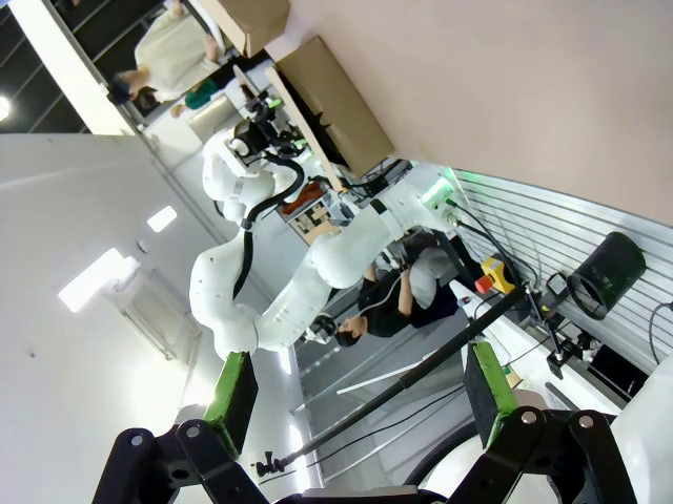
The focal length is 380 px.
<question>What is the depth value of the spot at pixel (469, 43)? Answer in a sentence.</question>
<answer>The spot at pixel (469, 43) sits 0.9ft from the camera.</answer>
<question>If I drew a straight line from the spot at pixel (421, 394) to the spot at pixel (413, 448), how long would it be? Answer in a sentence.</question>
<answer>Going straight from the spot at pixel (421, 394) to the spot at pixel (413, 448) covers 1.9ft.</answer>
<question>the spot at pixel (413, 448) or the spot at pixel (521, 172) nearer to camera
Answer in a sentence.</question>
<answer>Of the spot at pixel (413, 448) and the spot at pixel (521, 172), the camera is closer to the spot at pixel (521, 172).</answer>
